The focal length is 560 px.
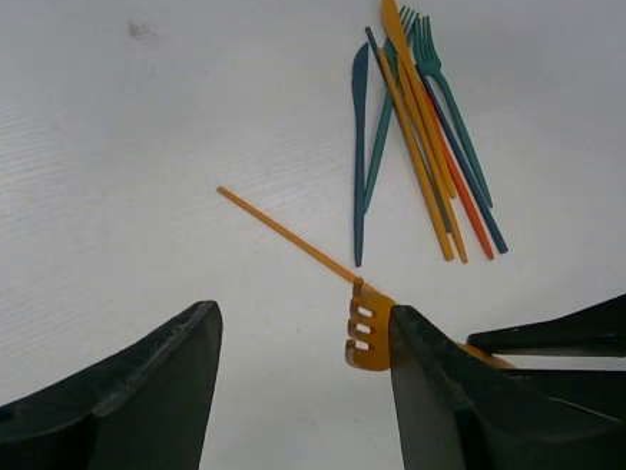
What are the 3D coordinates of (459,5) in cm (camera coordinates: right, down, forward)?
(13.3, -20.9, 51.1)

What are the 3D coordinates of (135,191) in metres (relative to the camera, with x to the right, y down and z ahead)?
(-0.122, -0.030, 0.390)

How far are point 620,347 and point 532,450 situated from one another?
0.159 meters

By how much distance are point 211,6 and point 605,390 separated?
1.220 feet

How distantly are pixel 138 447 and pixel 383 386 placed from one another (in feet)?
1.270

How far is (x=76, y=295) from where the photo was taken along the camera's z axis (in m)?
0.370

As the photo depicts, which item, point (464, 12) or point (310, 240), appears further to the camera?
point (464, 12)

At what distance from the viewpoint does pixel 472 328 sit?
49.0 centimetres

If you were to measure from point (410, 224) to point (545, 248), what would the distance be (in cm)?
15.2

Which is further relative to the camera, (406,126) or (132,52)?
(406,126)

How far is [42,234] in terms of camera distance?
36.5 centimetres

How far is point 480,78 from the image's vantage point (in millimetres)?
514

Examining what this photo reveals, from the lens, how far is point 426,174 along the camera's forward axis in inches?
18.65

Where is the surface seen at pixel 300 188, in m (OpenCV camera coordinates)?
(-0.010, -0.036, 0.437)

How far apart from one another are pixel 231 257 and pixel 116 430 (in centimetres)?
33.7

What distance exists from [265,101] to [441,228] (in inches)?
7.17

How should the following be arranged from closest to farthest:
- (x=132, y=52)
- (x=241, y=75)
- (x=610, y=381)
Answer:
(x=610, y=381) → (x=132, y=52) → (x=241, y=75)

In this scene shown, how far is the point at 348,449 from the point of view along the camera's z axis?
0.436 metres

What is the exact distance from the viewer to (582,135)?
55.9 centimetres

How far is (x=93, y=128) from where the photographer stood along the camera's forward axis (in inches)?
15.07

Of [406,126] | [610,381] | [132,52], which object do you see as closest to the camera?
[610,381]

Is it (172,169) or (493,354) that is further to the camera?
(172,169)

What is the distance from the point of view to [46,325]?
0.362 m
